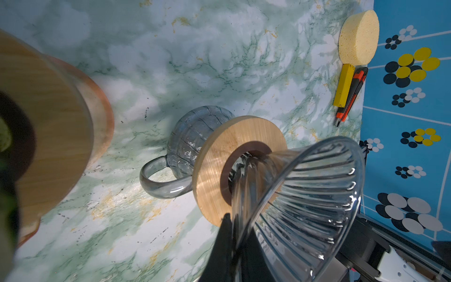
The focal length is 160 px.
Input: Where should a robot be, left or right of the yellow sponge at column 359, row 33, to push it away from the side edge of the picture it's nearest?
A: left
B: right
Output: B
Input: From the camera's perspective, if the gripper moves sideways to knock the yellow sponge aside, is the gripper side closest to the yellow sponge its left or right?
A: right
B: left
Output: A
